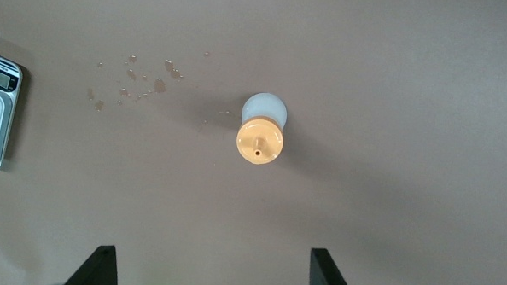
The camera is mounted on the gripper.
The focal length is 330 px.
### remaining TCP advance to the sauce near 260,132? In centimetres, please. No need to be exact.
~21 cm

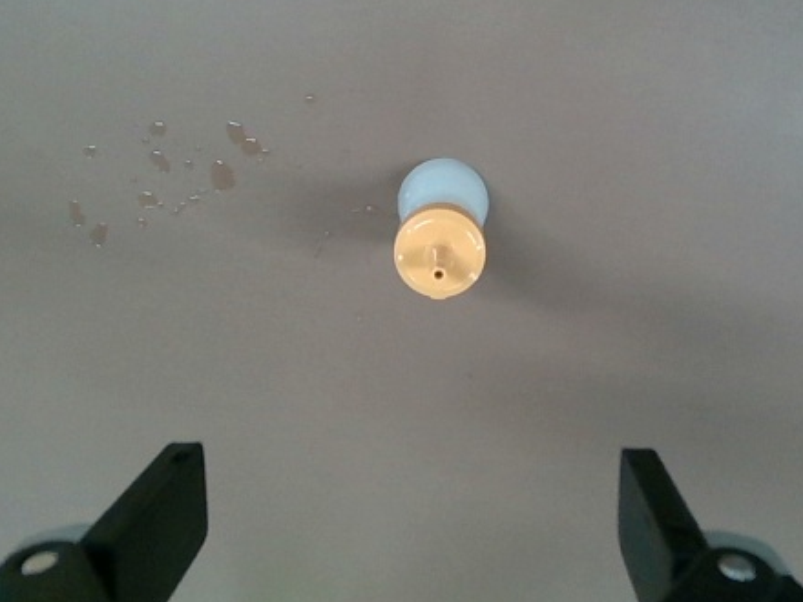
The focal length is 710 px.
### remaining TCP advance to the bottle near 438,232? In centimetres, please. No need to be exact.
~24 cm

